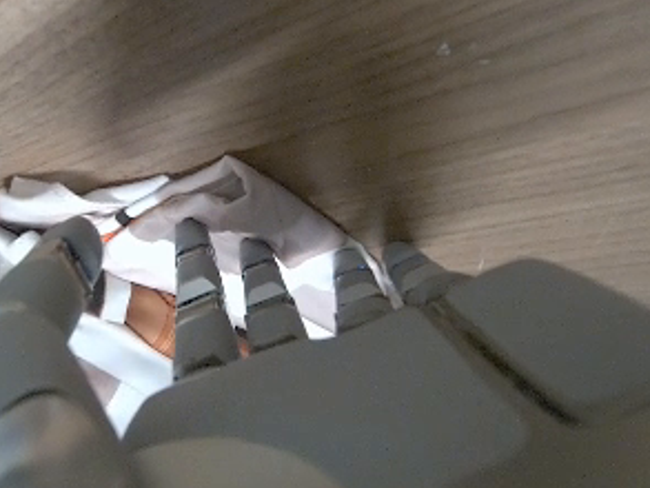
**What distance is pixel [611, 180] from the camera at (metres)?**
Close to 0.173 m.

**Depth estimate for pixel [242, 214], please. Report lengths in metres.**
0.172 m.

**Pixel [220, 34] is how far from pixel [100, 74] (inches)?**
roughly 1.7 in

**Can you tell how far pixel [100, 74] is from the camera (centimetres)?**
I'd estimate 14.1 cm.

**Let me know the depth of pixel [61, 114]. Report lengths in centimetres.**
Somewhere near 15.7 cm.

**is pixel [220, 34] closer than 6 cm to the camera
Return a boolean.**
False

